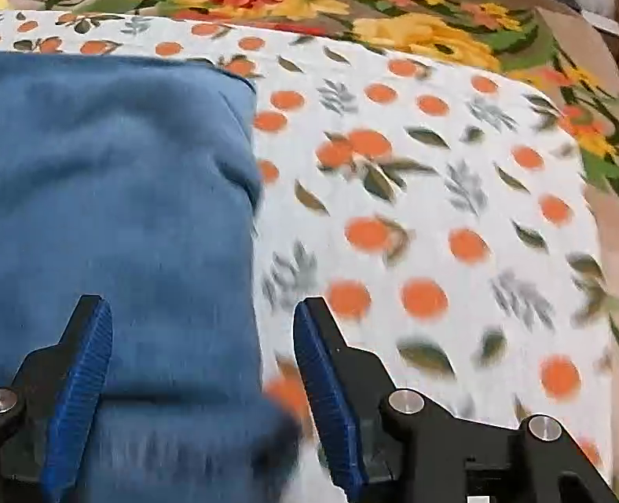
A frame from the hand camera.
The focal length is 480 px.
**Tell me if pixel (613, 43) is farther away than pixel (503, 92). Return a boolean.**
True

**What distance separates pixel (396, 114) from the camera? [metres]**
0.288

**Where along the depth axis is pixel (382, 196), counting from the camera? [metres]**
0.247

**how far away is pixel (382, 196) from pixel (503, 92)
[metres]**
0.141

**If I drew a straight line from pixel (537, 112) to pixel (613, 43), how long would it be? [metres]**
1.755

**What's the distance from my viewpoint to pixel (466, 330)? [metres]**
0.205

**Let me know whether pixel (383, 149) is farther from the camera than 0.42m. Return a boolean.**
False

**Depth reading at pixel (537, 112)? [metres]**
0.303

